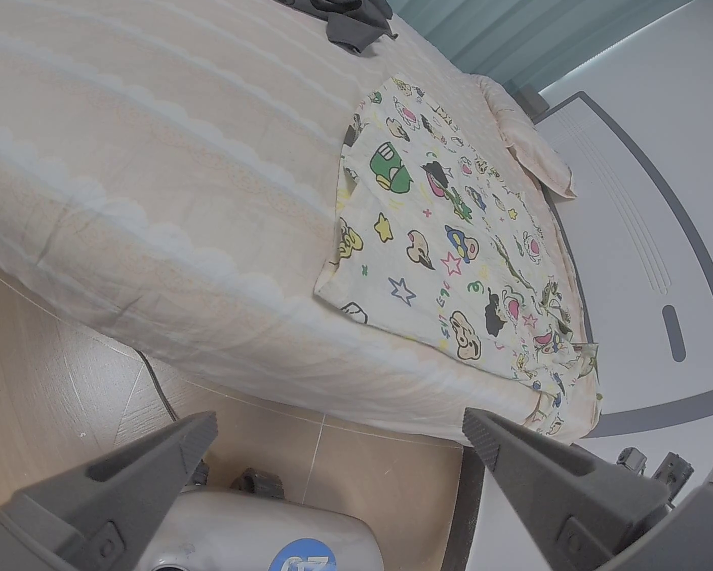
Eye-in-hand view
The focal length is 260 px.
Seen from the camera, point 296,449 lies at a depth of 51 cm.
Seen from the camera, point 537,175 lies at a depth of 82 cm.
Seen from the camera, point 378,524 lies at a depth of 54 cm.
